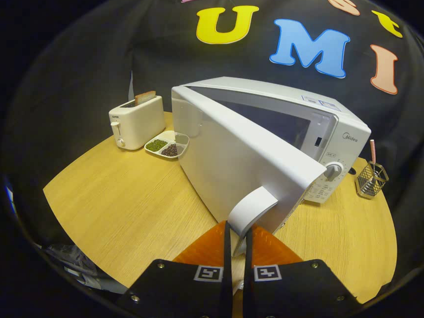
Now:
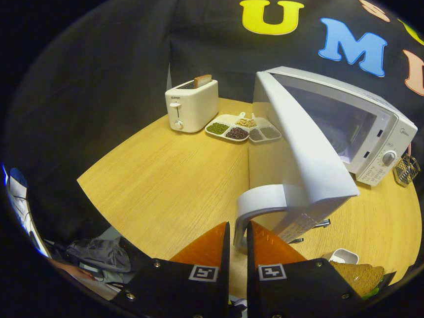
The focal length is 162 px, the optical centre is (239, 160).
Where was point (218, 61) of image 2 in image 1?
[172, 75]
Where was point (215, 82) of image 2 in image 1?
[159, 98]
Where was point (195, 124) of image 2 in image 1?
[135, 142]
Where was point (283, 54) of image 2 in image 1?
[235, 62]
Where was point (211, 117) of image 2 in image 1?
[154, 133]
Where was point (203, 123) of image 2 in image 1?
[144, 141]
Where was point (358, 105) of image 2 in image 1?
[287, 110]
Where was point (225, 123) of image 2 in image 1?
[165, 139]
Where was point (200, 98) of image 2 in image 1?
[138, 116]
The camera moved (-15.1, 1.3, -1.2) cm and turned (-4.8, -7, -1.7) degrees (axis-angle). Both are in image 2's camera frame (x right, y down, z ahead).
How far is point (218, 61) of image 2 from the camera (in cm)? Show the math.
Same point in image 1: (172, 75)
Lens distortion: too large to triangulate
Depth ≈ 72.4 cm
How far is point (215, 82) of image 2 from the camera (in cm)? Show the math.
Same point in image 1: (159, 98)
Lens distortion: too large to triangulate
Depth ≈ 55.4 cm
